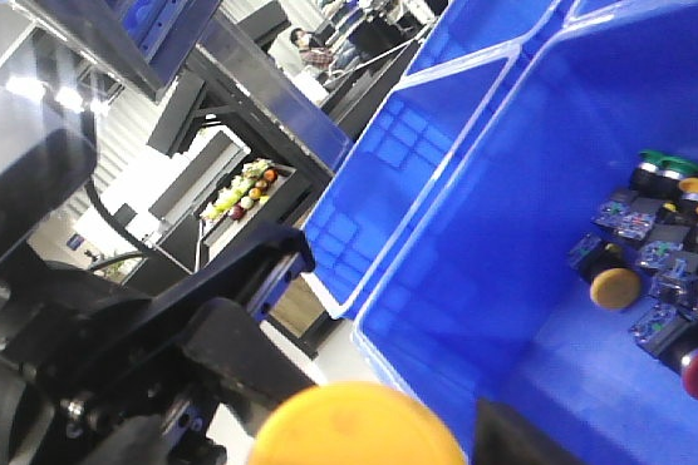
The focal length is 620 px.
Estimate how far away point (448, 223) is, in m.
0.555
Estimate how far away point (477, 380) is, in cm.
59.6
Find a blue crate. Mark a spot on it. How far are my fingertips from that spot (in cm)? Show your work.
Where the fingertips would meet: pixel (320, 456), depth ≈ 11.7 cm
Blue crate: pixel (432, 115), depth ≈ 95.9 cm
Forward = object depth − fingertip depth = 95.9 − 11.7 = 84.2 cm
Right of the fingertips ≈ 19.4 cm
Down from the fingertips ≈ -29.6 cm
Distance = √(forward² + right² + down²) = √(84.2² + 19.4² + (-29.6)²) = 91.3 cm
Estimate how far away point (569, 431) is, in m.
0.498
